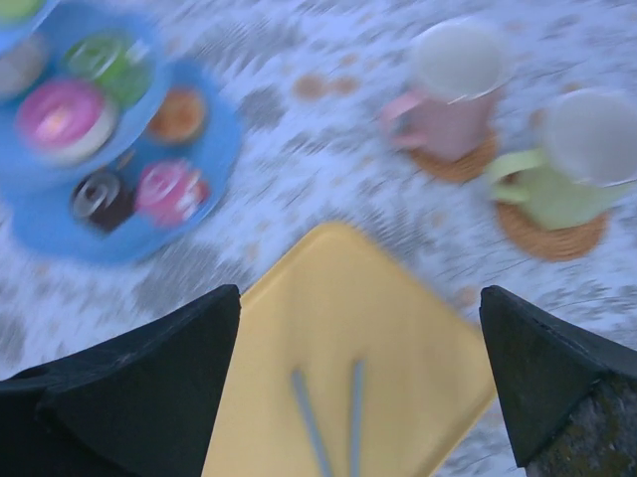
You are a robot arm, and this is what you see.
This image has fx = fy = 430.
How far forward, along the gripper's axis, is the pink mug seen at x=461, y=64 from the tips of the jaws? 25 centimetres
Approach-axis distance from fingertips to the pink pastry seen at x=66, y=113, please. 20 centimetres
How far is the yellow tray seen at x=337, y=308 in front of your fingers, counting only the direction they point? 13 centimetres
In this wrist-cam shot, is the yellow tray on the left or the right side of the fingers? left
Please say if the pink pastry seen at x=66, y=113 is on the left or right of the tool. left
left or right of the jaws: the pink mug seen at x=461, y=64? right
